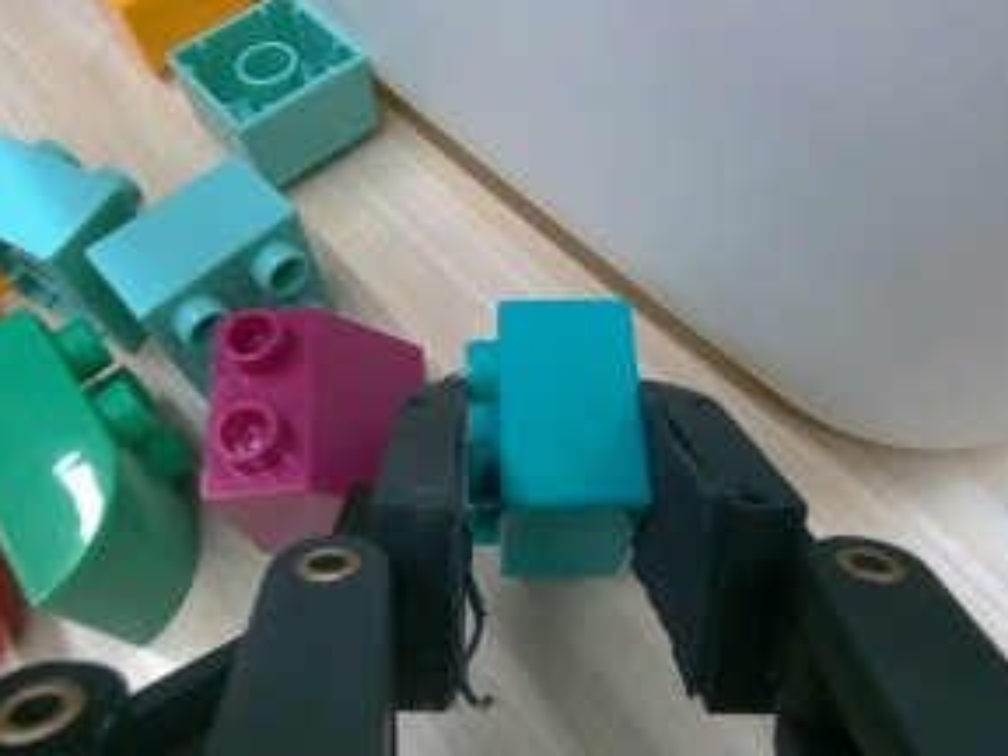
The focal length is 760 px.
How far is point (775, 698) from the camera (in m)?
0.077
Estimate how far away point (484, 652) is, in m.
0.122
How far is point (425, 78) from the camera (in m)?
0.148
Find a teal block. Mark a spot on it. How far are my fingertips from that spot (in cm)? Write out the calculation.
Where the fingertips would meet: at (544, 435), depth ≈ 11.2 cm
Teal block: at (271, 71), depth ≈ 16.8 cm
Forward = object depth - fingertip depth = 16.8 - 11.2 = 5.6 cm
Right of the fingertips ≈ -5.6 cm
Down from the fingertips ≈ -7.7 cm
Straight-line distance = √(forward² + right² + down²) = √(5.6² + (-5.6)² + (-7.7)²) = 11.0 cm
